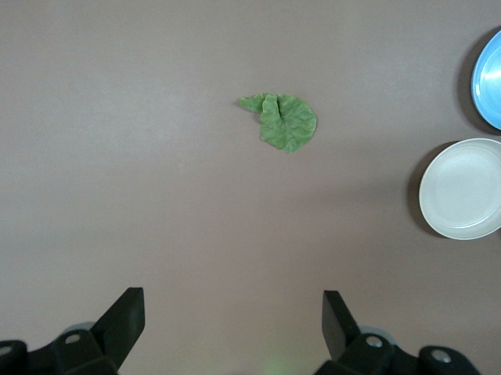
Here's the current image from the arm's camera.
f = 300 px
Left or right: which way must the jaws travel to line up with the lettuce at (282,122)?
Answer:
right
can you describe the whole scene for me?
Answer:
the view looks onto a smooth, mostly empty greyish-beige surface with a crinkled green leaf near the upper middle. two round dishes, one blue and one white, sit at the right edge and are partly cut off. two black gripper fingers reach in from the bottom.
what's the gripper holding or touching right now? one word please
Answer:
nothing
Given the wrist camera frame, should the end effector be moved up or down to point directly at the lettuce at (282,122)?
Answer:
up
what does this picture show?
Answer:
a green leaf lies on a plain greyish-beige surface, with a white dish and a blue dish at the right and black gripper parts along the bottom.
How far ahead of your fingertips is the lettuce at (282,122), counting only the way the gripper faces? Measure in cm.
Answer:
42
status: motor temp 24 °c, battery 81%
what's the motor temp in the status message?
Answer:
the motor temp is 24 °c.
